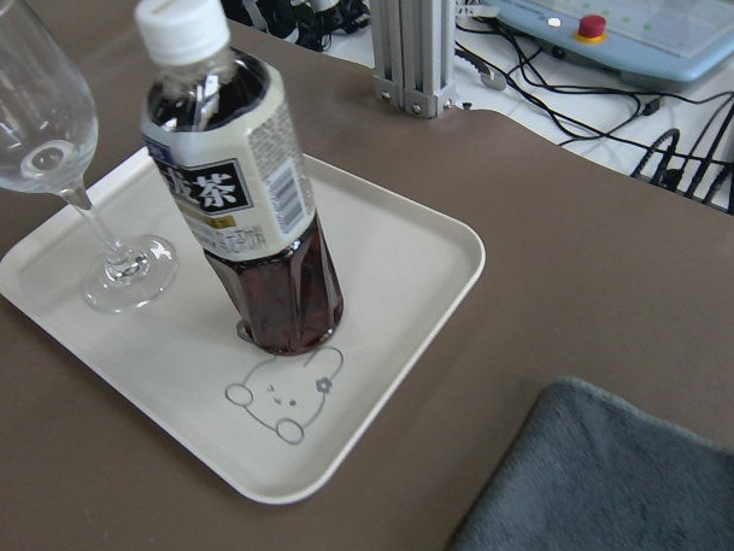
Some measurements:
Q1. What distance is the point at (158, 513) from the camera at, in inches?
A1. The depth is 11.8 in.

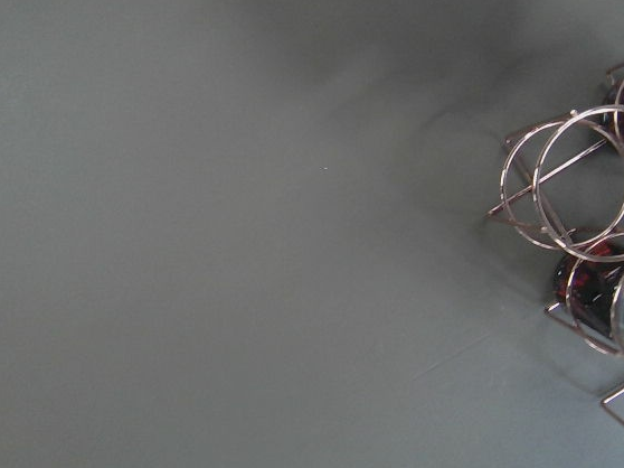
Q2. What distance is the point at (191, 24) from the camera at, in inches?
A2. The depth is 15.6 in.

